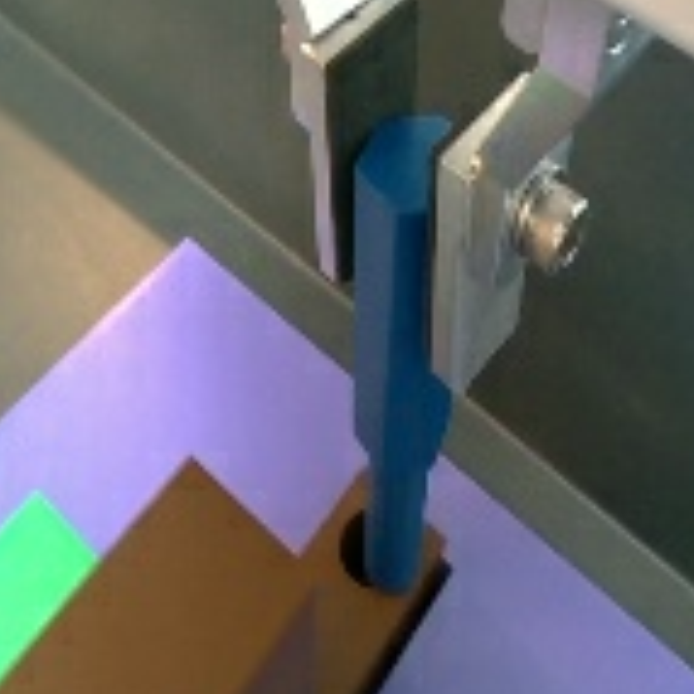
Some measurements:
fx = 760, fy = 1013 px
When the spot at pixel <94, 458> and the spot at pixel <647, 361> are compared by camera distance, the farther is the spot at pixel <647, 361>.
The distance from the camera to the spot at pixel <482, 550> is 9 inches.
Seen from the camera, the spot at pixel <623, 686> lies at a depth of 8 inches.
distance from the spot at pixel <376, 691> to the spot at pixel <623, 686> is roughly 3 inches
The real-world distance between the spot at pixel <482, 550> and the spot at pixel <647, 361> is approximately 4 inches.
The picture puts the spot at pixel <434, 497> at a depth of 9 inches.
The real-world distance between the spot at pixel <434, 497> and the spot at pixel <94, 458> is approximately 4 inches.
